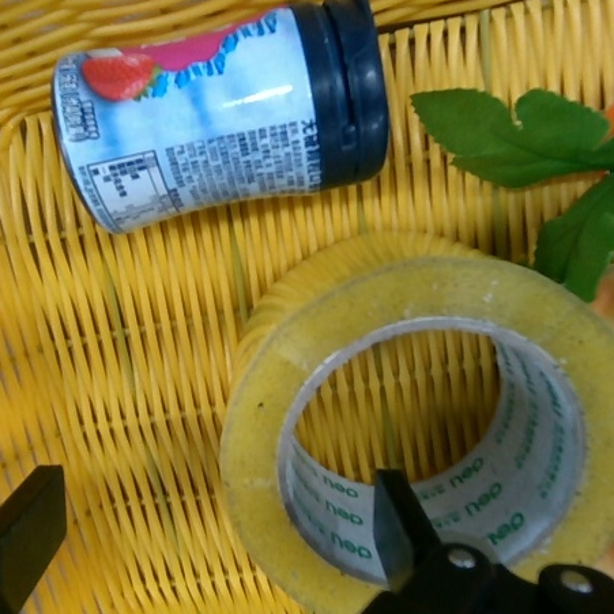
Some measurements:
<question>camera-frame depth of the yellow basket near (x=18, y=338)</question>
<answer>Approximately 7.1 inches</answer>
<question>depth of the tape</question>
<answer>Approximately 5.9 inches</answer>
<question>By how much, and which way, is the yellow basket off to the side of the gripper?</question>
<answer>2.8 inches to the left</answer>
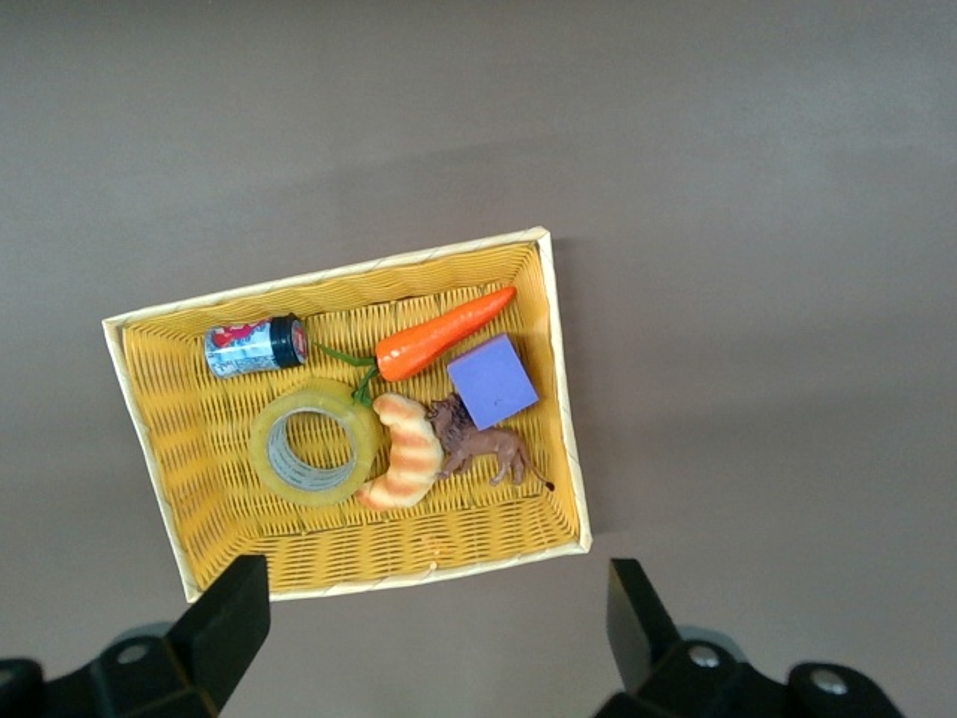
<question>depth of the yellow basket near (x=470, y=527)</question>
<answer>Approximately 22.3 inches</answer>
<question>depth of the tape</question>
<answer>Approximately 21.3 inches</answer>
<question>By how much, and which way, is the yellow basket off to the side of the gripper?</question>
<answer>0.1 inches to the right</answer>
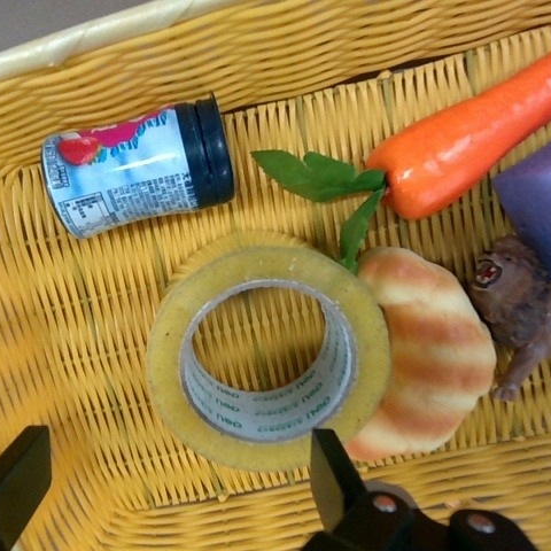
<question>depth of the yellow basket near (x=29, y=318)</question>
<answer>Approximately 9.7 inches</answer>
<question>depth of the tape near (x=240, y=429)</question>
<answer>Approximately 8.6 inches</answer>
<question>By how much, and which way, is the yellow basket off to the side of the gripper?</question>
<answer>3.6 inches to the left</answer>
